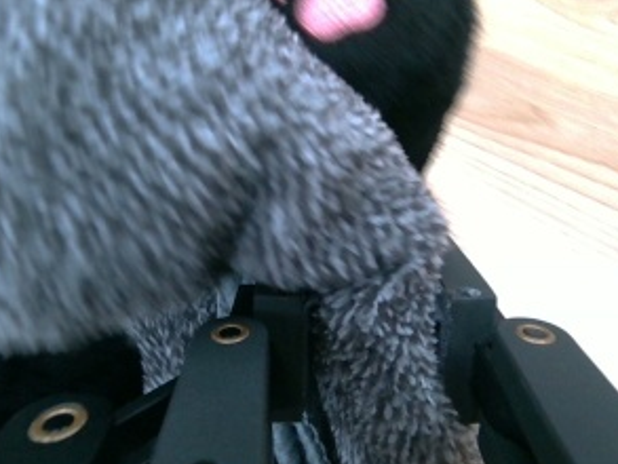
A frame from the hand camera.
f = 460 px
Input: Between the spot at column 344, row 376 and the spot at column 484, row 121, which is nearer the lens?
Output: The spot at column 344, row 376
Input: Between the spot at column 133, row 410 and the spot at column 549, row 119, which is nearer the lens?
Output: The spot at column 133, row 410
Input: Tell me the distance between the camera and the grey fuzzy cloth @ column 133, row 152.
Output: 6.9 centimetres
